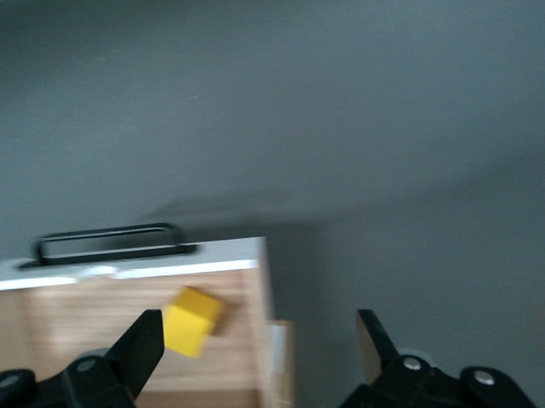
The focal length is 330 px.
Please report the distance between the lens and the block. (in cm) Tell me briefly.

It's about 35.6 cm away.

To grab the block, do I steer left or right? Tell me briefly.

Left!

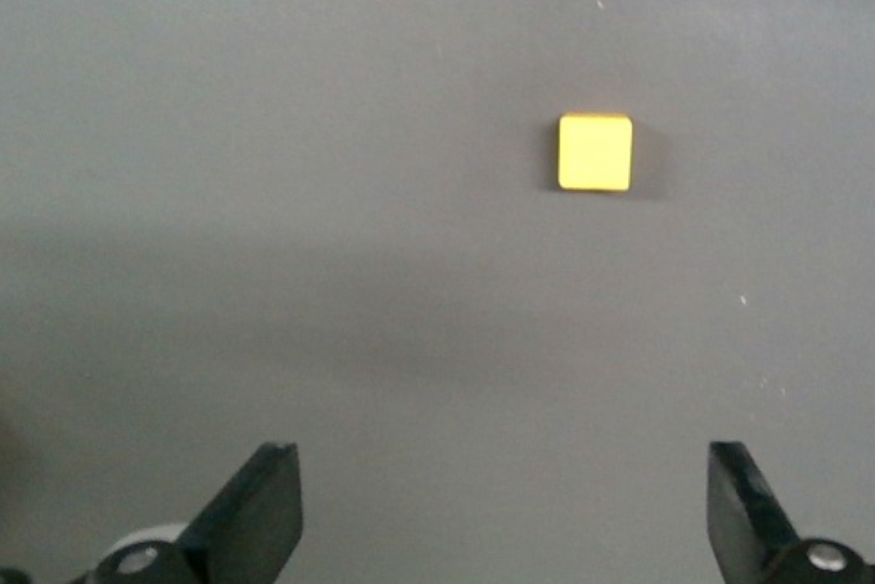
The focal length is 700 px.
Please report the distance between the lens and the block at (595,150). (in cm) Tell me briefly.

It's about 49.2 cm away.

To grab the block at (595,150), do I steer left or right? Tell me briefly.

Right!

